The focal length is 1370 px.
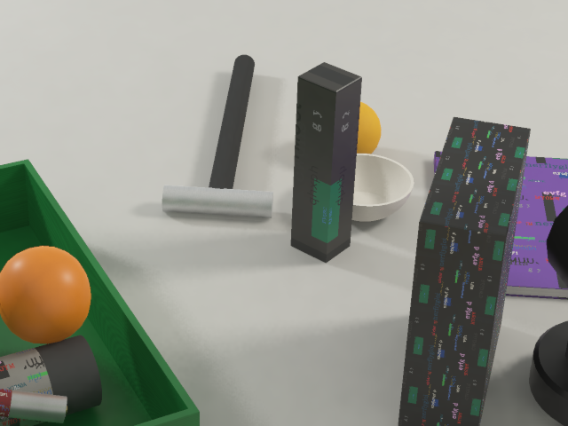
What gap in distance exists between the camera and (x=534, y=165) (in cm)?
145.8

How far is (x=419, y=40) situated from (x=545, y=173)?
35.1 centimetres

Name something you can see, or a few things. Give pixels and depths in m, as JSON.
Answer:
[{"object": "hammer", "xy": [225, 162], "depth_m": 1.417}]

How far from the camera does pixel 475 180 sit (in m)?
1.059

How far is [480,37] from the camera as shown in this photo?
1741 mm

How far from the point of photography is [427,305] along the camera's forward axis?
1.049m

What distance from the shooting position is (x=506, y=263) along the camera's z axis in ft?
3.588

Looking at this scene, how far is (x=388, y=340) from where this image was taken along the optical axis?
48.09 inches

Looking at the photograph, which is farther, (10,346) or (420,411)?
(10,346)

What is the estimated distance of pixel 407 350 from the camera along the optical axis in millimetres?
1077

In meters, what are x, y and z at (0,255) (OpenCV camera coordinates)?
(-0.271, 0.040, 1.306)

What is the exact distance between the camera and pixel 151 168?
1452 mm

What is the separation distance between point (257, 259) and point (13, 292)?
30.7 cm

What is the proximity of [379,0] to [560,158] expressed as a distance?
1.486ft

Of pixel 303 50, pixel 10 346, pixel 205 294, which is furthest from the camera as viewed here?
pixel 303 50

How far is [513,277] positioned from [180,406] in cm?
39.3

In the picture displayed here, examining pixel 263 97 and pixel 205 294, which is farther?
pixel 263 97

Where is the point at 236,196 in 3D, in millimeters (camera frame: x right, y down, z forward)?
(-47, -16, 1366)
